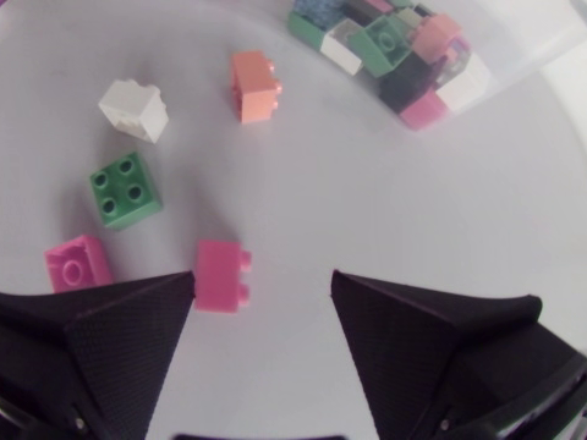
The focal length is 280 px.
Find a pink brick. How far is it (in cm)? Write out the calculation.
Position in the image: (220, 274)
Endpoints: (220, 312), (224, 240)
Size in pixels = √((224 − 220)² + (312 − 240)²) = 72 px
Actual size ≈ 3.1 cm
Depth = focal length × actual size / size in pixels = 280 × 3.1 / 72 = 12.1 cm
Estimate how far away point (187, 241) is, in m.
0.147
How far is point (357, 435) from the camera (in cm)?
12.7
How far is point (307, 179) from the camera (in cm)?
16.2
